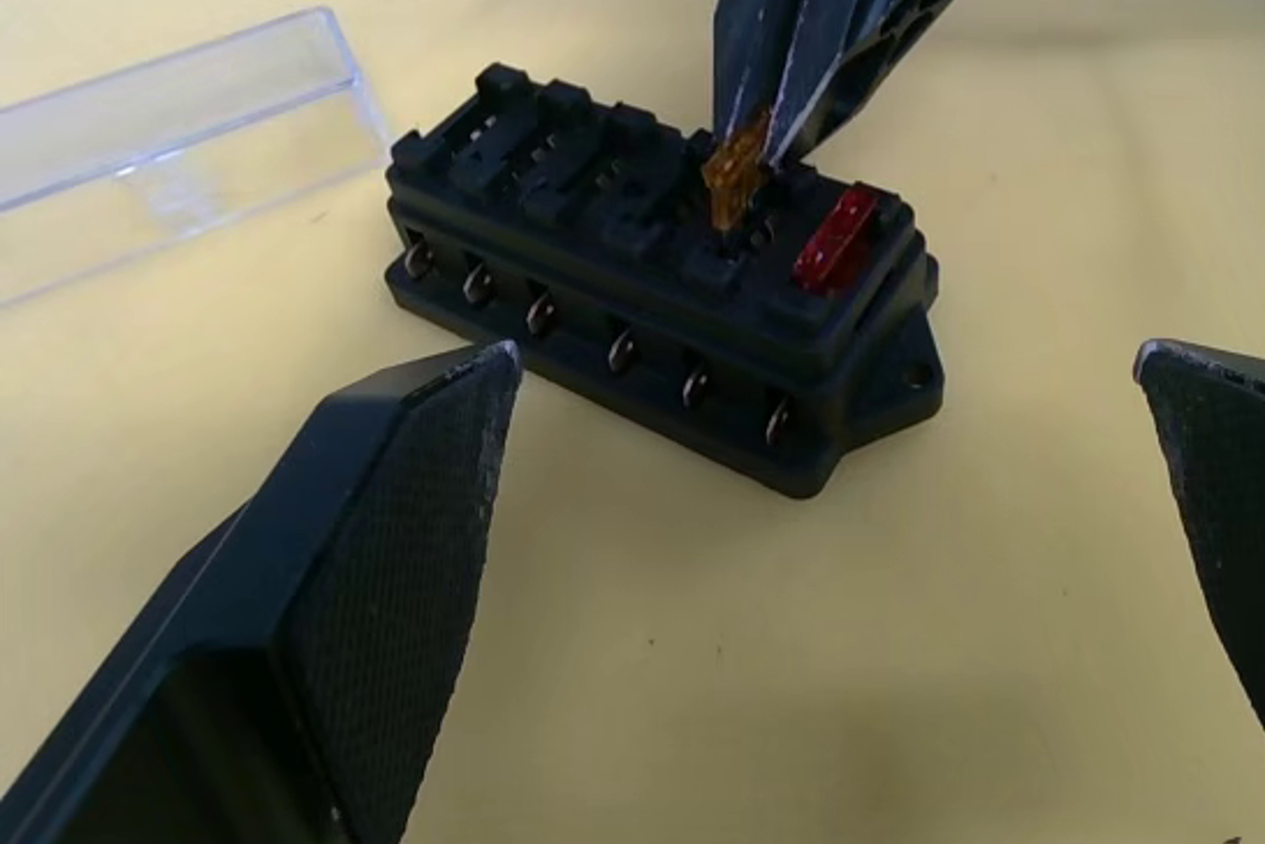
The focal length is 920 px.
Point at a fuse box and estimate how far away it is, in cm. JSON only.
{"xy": [661, 272], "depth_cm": 14.0}
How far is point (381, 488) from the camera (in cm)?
6.8
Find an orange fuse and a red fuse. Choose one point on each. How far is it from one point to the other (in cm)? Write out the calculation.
Orange fuse: pixel (735, 175), depth ≈ 13.0 cm
Red fuse: pixel (835, 230), depth ≈ 13.4 cm
Difference in the image plane ≈ 1.6 cm
Depth difference = 13.4 - 13.0 = 0.4 cm
Distance = √(difference in the image plane² + depth difference²) = √(1.6² + 0.4²) = 1.6 cm
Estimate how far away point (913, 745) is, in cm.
11.7
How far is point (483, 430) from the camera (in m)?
0.09
